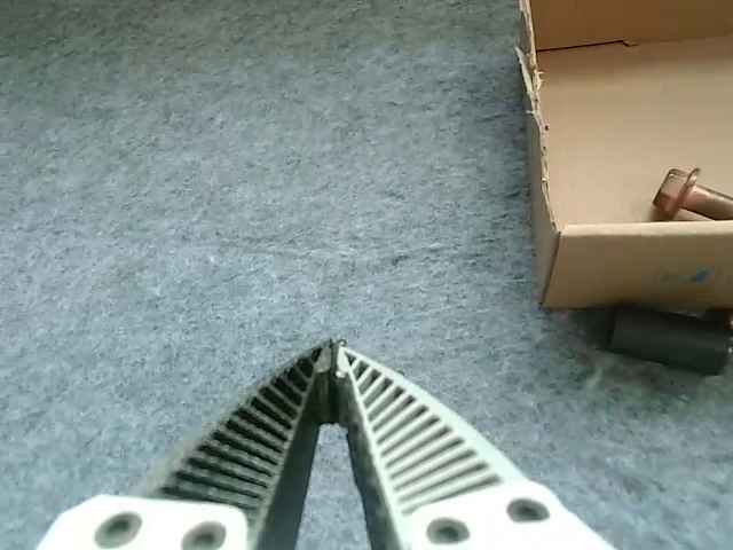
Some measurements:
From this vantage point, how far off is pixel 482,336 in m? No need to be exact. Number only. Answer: 0.20
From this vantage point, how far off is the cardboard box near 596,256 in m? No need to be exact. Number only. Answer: 0.16
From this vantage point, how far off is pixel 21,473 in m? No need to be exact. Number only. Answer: 0.21
